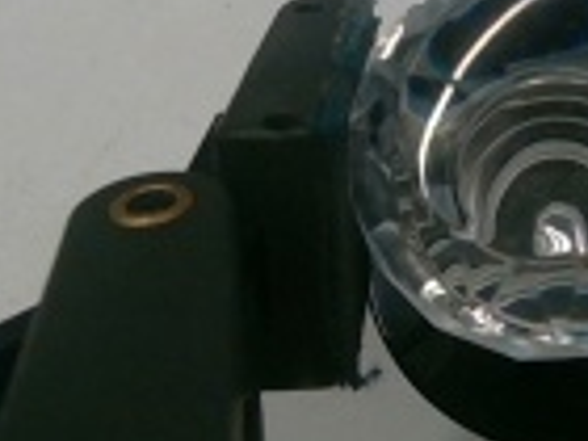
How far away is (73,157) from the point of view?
8.16 inches

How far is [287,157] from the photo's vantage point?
0.270 ft

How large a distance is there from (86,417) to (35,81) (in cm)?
16.7

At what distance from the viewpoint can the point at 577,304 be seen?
0.269ft

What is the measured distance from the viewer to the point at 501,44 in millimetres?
97

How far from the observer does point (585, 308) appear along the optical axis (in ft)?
0.268

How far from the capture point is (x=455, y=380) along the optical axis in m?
0.100

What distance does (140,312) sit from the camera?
7.0cm

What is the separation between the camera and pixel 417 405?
0.557 ft

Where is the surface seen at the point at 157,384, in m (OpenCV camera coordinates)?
(-0.008, 0.010, 0.064)

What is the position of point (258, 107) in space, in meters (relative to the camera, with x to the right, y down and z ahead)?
(-0.003, -0.011, 0.087)

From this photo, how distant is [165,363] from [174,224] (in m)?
0.017

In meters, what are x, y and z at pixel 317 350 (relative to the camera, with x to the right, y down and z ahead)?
(0.003, 0.012, 0.090)

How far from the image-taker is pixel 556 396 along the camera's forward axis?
97 millimetres
